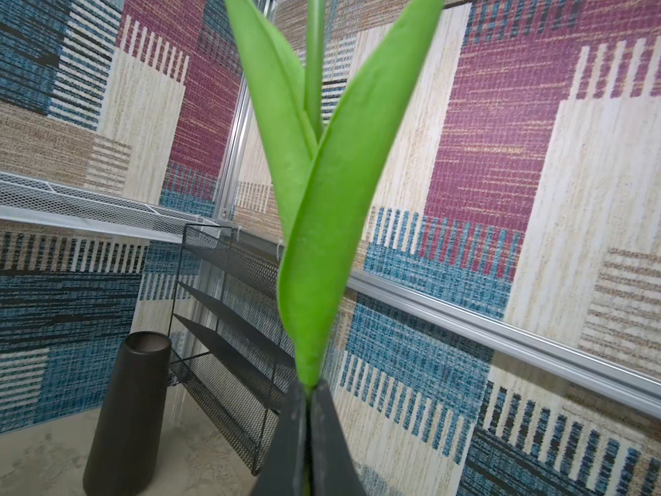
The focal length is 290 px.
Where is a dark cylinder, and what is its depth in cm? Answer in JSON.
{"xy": [119, 470], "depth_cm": 41.6}
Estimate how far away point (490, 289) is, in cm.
39.4
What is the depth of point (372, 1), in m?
0.542
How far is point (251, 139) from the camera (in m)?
0.739
